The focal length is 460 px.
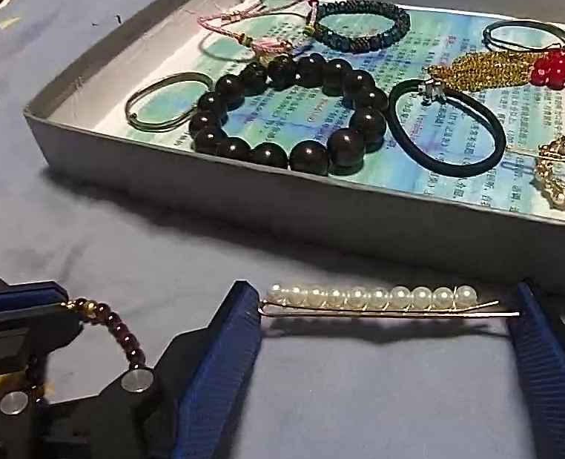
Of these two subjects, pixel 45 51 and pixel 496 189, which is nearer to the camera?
pixel 496 189

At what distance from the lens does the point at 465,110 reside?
0.18 metres

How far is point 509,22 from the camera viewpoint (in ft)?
0.70

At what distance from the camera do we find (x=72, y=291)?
0.515ft

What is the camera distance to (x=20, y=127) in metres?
0.24

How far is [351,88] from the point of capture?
188 mm

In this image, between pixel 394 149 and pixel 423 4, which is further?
pixel 423 4

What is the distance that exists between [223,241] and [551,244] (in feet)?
0.34

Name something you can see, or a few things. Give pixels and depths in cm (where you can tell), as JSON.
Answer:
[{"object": "tray", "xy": [461, 239], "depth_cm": 11.2}, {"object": "ring", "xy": [167, 113]}, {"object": "pearl hairpin", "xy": [379, 297], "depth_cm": 12.3}, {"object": "black bead bracelet", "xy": [291, 120]}, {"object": "teal bracelet", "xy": [360, 24]}]

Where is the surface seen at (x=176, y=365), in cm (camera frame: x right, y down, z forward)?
(-2.3, 2.8, 9.0)

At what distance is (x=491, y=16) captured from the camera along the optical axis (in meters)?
0.22

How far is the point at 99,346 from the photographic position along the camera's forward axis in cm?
14.0

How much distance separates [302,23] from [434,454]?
241 mm

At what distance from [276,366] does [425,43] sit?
181 mm

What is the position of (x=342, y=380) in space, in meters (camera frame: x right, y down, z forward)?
(0.015, 0.041, 0.117)

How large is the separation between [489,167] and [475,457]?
0.10m

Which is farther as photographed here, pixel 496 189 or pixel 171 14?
pixel 171 14

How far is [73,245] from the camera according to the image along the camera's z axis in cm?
17.2
